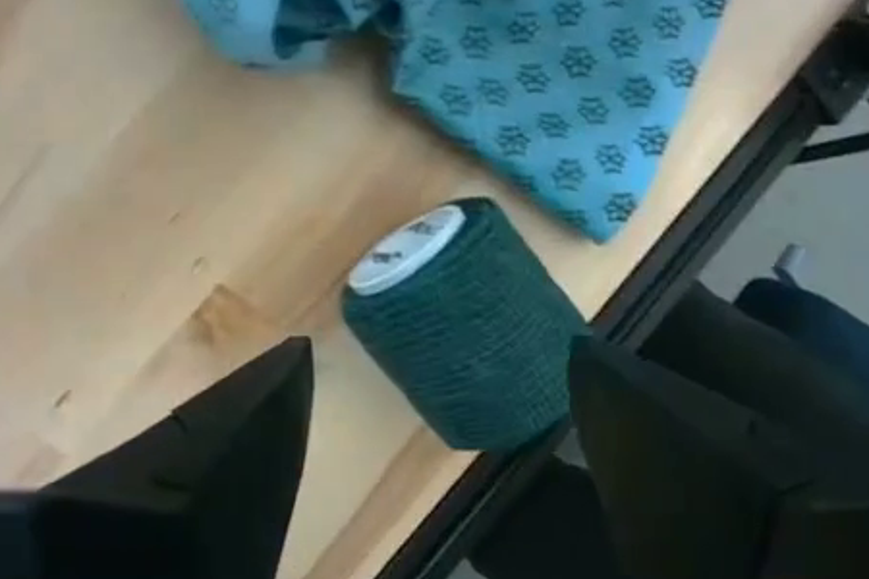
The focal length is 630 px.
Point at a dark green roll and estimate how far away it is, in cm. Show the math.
Location: (466, 321)
Edges: (395, 230), (547, 430)
Size in pixels = √((547 − 395)² + (430 − 230)²) = 251 px
Real size ≈ 6.2 cm
Distance = focal length × real size ÷ size in pixels = 630 × 6.2 ÷ 251 = 15.6 cm
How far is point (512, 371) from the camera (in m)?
0.148
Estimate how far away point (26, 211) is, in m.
0.154
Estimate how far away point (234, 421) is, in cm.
7.2
